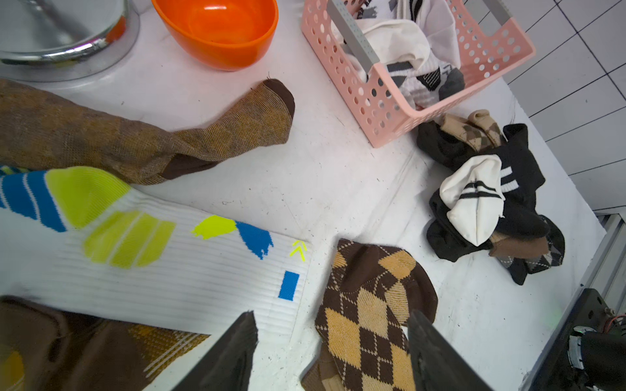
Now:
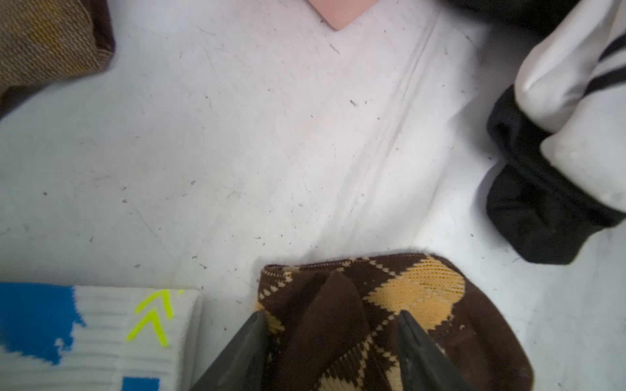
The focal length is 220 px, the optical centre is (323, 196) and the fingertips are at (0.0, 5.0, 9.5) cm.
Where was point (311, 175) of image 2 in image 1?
[359, 206]
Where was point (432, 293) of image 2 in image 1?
[403, 264]
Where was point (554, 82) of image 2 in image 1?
[451, 192]
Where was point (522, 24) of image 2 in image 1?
[445, 165]
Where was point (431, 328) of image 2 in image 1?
[401, 278]
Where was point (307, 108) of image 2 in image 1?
[360, 178]
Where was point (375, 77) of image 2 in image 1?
[387, 171]
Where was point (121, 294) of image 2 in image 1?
[285, 238]
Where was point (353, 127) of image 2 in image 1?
[377, 190]
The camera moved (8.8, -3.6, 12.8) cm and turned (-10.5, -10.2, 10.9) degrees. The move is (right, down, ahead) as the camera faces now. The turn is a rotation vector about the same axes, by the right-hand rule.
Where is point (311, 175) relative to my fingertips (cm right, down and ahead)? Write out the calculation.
Match in image 1: (359, 206)
Lens distortion: small
Without the rotation = (359, 206) rotated by (10.5, 10.2, -10.9) degrees = (399, 154)
Parallax in x = 399 − 311 = 88 px
Pixels from centre = 399 − 323 = 76 px
Depth = (focal length × move right − pixels from centre × move ahead) ÷ parallax = (220 × 8.8 − 76 × 12.8) ÷ 88 = (1936 − 972.8) ÷ 88 = 963.2 ÷ 88 = 10.9 cm
Right of the camera = (x − centre x) × depth ÷ focal length = (311 − 323) × 10.9 ÷ 220 = -0.6 cm
Down from the camera = (y − centre y) × depth ÷ focal length = (175 − 196) × 10.9 ÷ 220 = -1.0 cm
From the fingertips = (right, down, depth) − fingertips = (-0.6, -1.0, 10.9) − (0.0, 5.0, 9.5) = (-0.6, -6.0, 1.4) cm
Would closing now pinch that exact spot? no
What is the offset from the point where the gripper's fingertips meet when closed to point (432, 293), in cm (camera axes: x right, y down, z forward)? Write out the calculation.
Match in image 1: (403, 264)
Lens distortion: small
Without the rotation = (403, 264) rotated by (10.5, 10.2, -10.9) degrees = (456, 205)
Parallax in y = 205 − 293 = -88 px
Pixels from centre = 205 − 196 = 9 px
Depth = (focal length × move down − pixels from centre × move ahead) ÷ parallax = (220 × (-3.6) − 9 × 12.8) ÷ (-88) = (-792 − 115.2) ÷ (-88) = -907.2 ÷ (-88) = 10.3 cm
Right of the camera ≈ 5.1 cm
Down from the camera ≈ 4.3 cm
From the fingertips = (right, down, depth) − fingertips = (5.1, 4.3, 10.3) − (0.0, 5.0, 9.5) = (5.1, -0.7, 0.8) cm
Would closing now pinch that exact spot? no
